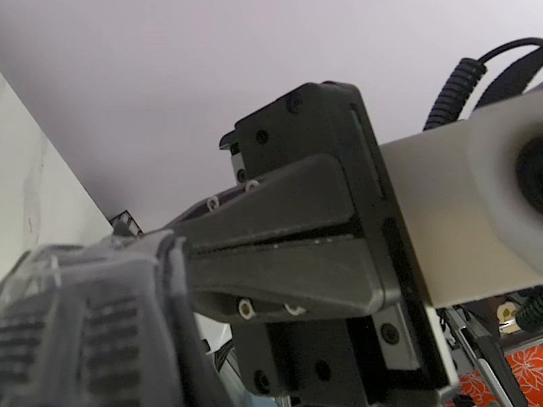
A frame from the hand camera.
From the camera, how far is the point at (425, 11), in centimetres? 72.5 centimetres
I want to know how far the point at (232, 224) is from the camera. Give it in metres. 0.148 metres
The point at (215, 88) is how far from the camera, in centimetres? 74.2 centimetres
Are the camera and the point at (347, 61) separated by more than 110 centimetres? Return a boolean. false
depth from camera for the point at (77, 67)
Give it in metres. 0.700 metres
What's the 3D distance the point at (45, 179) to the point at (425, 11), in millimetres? 591 millimetres
